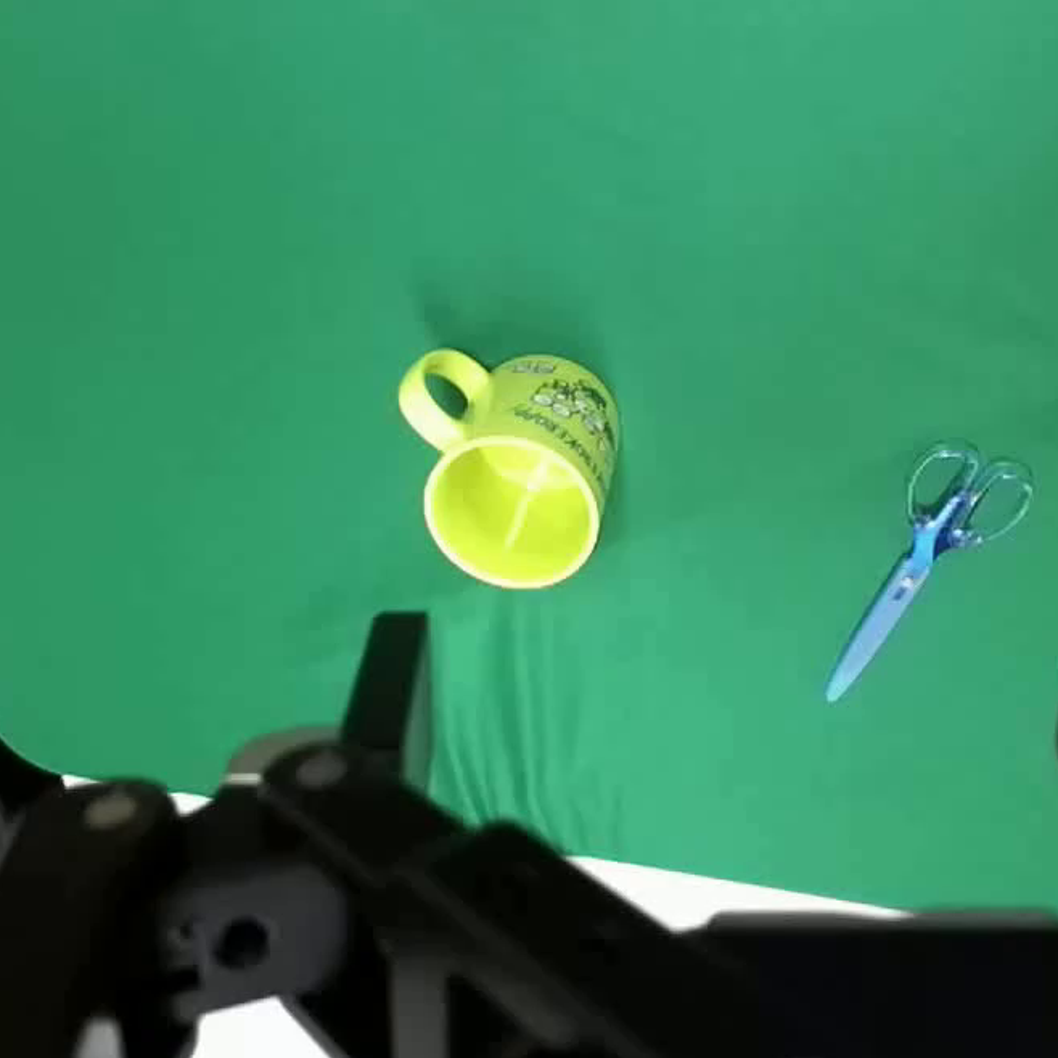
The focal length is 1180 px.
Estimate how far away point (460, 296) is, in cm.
62.2
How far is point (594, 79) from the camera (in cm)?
55.1
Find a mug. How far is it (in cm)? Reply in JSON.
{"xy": [531, 444], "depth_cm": 57.2}
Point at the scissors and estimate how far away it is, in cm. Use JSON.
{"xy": [938, 516], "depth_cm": 63.2}
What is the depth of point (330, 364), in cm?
65.8
